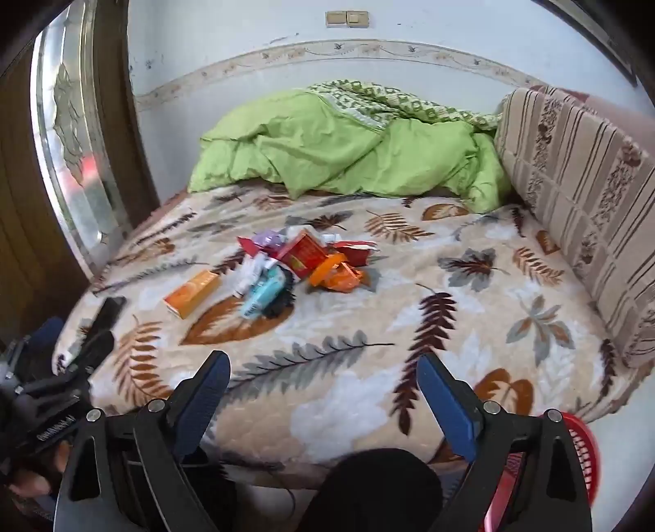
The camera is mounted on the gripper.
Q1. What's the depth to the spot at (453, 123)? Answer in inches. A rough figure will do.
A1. 25

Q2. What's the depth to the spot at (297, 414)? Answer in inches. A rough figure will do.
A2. 10

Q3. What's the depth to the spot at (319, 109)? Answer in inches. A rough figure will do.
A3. 26

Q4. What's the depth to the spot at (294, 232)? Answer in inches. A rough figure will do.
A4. 16

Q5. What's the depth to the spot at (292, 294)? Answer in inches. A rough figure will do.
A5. 15

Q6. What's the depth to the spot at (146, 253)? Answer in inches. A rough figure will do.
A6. 21

